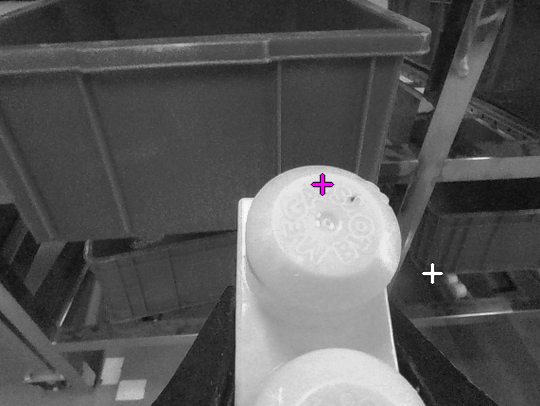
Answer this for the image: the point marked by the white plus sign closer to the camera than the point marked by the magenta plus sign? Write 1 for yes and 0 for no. 0
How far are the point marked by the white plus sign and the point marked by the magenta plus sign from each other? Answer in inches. It comes to 35.6 inches.
